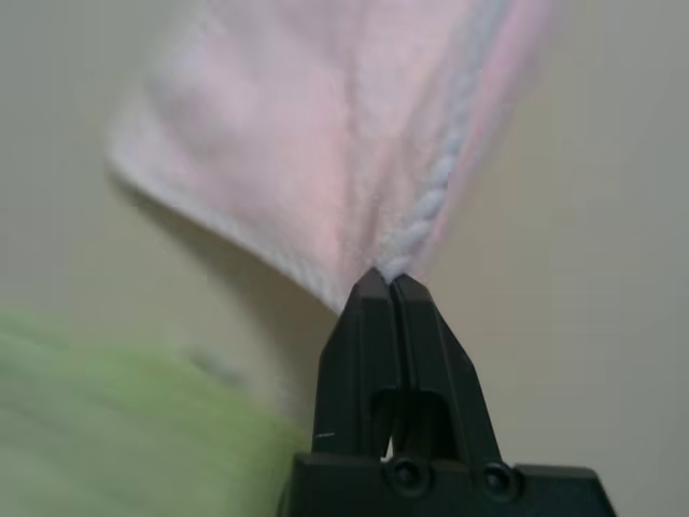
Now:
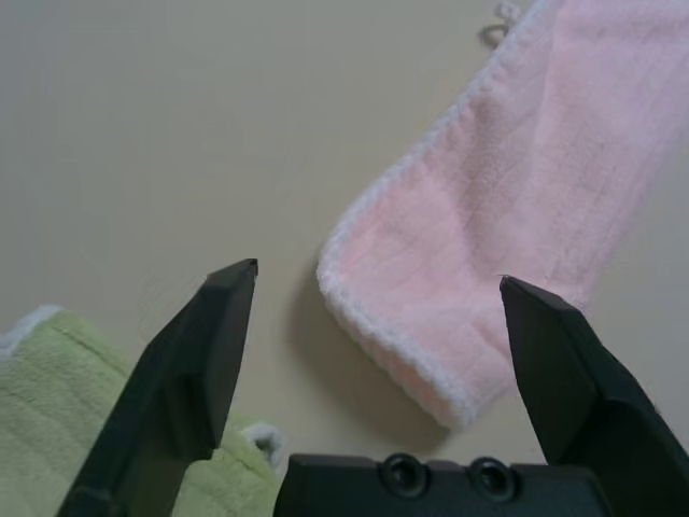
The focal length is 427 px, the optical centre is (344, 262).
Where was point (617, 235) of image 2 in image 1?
[517, 76]
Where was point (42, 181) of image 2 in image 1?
out of view
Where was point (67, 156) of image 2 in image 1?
out of view
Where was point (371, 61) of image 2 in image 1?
out of view
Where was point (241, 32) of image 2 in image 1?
out of view
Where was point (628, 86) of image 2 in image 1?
out of view
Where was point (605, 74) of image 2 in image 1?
out of view
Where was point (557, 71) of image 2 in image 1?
out of view
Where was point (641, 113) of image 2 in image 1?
out of view
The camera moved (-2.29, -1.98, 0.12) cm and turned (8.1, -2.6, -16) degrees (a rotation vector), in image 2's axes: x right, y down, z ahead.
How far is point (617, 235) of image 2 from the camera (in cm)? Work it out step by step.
Match in image 1: (517, 76)
Lens distortion: small
Corrected for the turn = (517, 76) rotated by (-8.1, 2.6, 16) degrees = (568, 195)
Disparity in x = 568 - 617 = -49 px
Pixels from centre = 568 - 344 = 224 px
Depth = (focal length * move right - pixels from centre * move ahead) / disparity = (427 * (-2.29) - 224 * 0.12) / (-49) = (-977.83 - 26.88) / (-49) = -1004.71 / (-49) = 20.5 cm
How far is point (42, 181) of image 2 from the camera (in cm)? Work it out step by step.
Match in image 1: out of view, so can't triangulate
Depth: about 26.7 cm
